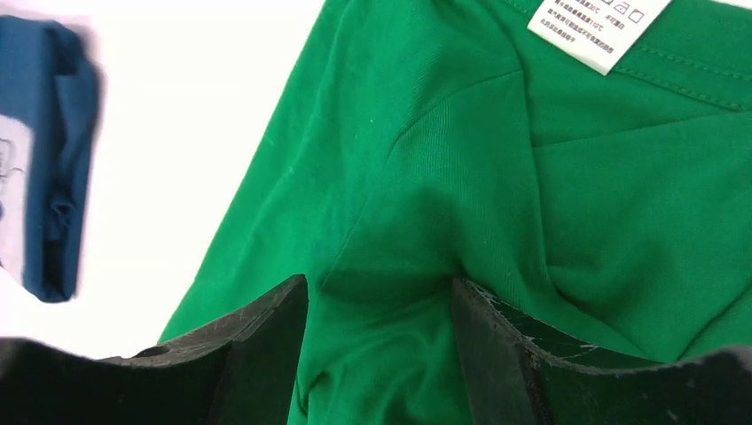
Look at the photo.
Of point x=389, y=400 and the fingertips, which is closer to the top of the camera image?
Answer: the fingertips
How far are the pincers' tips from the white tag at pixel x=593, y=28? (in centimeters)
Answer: 11.6 centimeters
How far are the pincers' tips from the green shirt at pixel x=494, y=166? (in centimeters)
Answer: 6.2 centimeters
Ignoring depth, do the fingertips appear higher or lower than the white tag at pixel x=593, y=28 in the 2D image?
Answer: lower
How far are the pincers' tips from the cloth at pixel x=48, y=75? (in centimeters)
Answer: 30.3 centimeters
